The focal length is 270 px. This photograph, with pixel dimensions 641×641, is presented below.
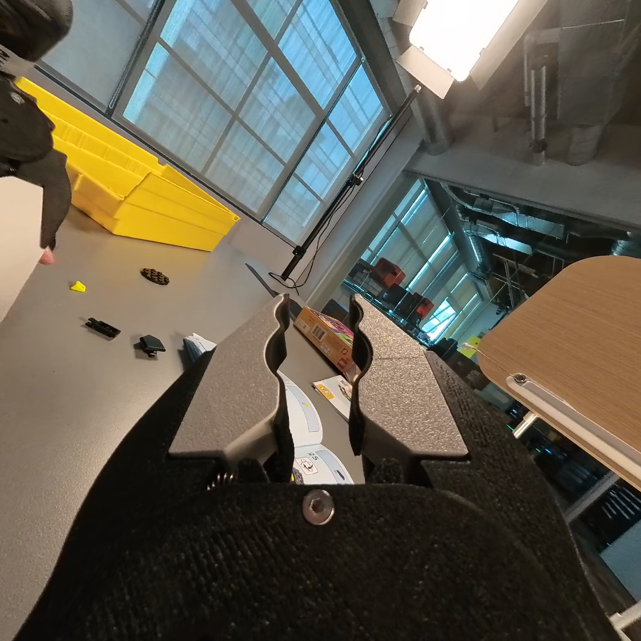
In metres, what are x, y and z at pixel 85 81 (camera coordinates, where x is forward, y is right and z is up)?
(1.946, -1.701, 1.726)

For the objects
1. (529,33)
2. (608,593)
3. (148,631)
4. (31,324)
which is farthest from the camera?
(608,593)

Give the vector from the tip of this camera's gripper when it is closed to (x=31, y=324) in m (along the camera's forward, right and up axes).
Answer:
(0.022, -0.189, -0.016)

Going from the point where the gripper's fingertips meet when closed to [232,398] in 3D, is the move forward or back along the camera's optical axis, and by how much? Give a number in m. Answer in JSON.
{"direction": "back", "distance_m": 0.077}

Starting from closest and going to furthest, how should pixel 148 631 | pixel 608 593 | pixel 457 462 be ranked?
1. pixel 148 631
2. pixel 457 462
3. pixel 608 593

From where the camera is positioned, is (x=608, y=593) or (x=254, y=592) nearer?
(x=254, y=592)

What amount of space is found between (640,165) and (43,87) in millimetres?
4372

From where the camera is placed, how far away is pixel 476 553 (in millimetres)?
44

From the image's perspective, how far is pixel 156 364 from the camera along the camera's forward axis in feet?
0.705

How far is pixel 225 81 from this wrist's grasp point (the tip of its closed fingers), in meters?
3.189

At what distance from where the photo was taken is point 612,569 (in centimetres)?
286.7

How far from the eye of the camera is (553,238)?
3624mm

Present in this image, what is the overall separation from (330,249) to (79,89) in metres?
2.686

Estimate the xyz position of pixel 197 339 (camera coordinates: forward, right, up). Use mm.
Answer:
(258, -118, -18)

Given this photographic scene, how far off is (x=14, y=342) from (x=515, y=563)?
0.242 metres

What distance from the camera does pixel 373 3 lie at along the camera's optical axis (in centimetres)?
209.8

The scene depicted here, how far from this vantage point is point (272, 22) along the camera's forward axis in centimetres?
234.5

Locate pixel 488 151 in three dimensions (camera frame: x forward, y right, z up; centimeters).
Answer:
(284.9, 178.4, 179.1)

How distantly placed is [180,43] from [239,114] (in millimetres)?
594

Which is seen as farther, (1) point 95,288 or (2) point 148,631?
(1) point 95,288

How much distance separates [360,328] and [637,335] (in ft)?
1.239

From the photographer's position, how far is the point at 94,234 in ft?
1.114

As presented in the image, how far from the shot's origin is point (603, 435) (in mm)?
248

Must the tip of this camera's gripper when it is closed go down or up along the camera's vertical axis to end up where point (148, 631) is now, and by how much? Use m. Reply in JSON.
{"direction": "down", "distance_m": 0.057}

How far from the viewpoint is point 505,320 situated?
1.233ft

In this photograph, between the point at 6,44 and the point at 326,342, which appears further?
the point at 326,342

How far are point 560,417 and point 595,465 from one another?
193.98 inches
